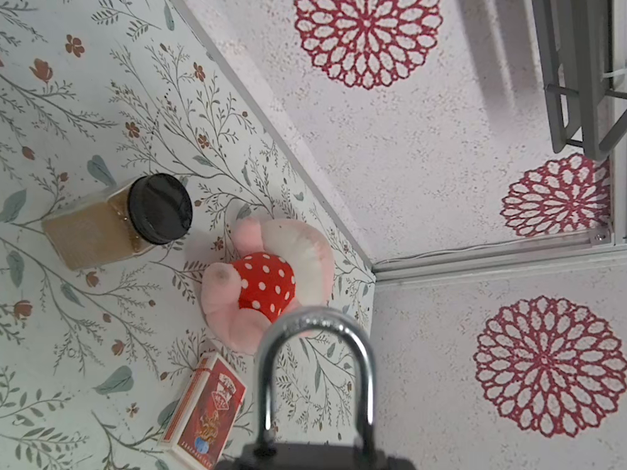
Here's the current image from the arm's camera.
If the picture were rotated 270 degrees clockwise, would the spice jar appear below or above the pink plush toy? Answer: below
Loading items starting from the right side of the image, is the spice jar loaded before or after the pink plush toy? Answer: after
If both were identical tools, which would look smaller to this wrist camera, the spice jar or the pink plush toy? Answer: the pink plush toy
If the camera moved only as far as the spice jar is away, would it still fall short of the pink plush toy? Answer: yes
